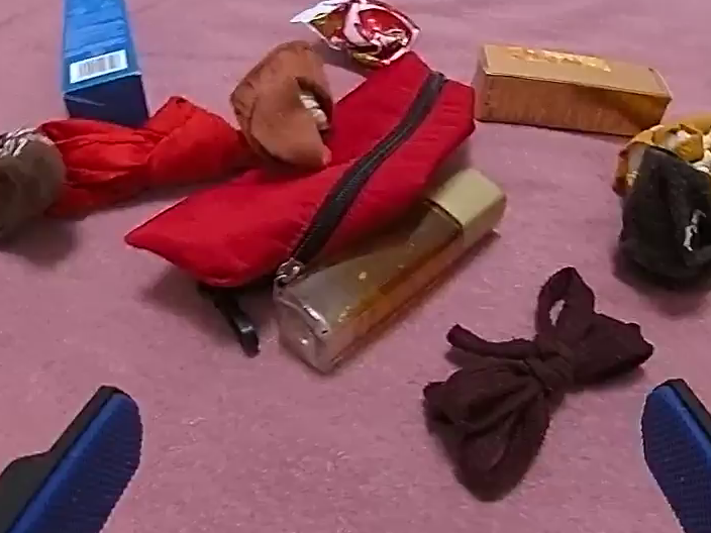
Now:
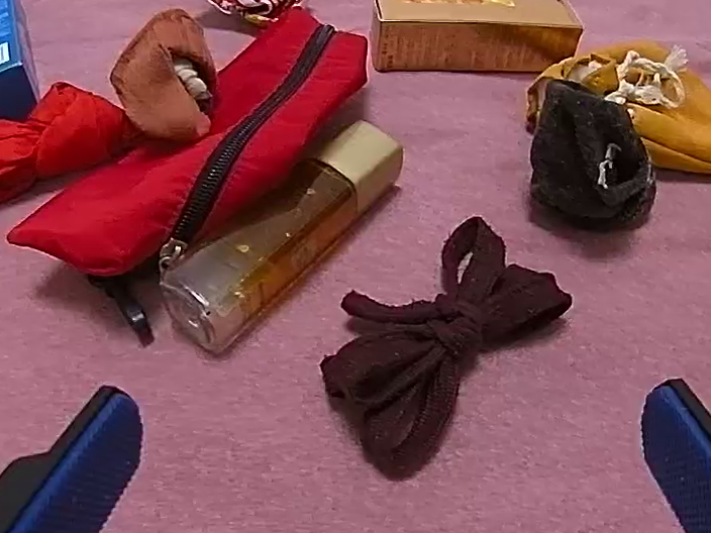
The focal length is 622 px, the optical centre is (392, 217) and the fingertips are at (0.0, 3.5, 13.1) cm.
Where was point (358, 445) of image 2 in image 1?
[453, 466]
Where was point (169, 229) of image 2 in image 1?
[290, 249]
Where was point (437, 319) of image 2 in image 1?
[534, 357]
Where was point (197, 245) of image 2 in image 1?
[314, 268]
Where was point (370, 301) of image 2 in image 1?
[472, 335]
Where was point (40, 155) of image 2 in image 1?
[156, 164]
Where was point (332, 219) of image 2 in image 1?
[439, 256]
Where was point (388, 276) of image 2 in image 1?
[485, 313]
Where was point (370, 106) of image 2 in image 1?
[472, 153]
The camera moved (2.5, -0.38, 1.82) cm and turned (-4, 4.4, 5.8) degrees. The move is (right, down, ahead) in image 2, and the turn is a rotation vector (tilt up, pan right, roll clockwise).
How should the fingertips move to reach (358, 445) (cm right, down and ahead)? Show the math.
Same point in image 1: (453, 466)
Lens distortion: too large to triangulate
Depth ≈ 20.2 cm
Right of the camera ≈ -1.2 cm
Down from the camera ≈ 7.8 cm
Offset = (right, down, depth) - fingertips = (-1.2, 7.8, 20.2) - (0.0, 3.5, 13.1) = (-1.2, 4.3, 7.1) cm
Would closing now pinch that exact spot? no
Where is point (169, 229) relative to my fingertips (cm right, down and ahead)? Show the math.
Same point in image 1: (290, 249)
Lens distortion: too large to triangulate
Depth ≈ 22.2 cm
Right of the camera ≈ -8.3 cm
Down from the camera ≈ 0.5 cm
Offset = (right, down, depth) - fingertips = (-8.3, 0.5, 22.2) - (0.0, 3.5, 13.1) = (-8.3, -3.0, 9.1) cm
Would closing now pinch that exact spot? no
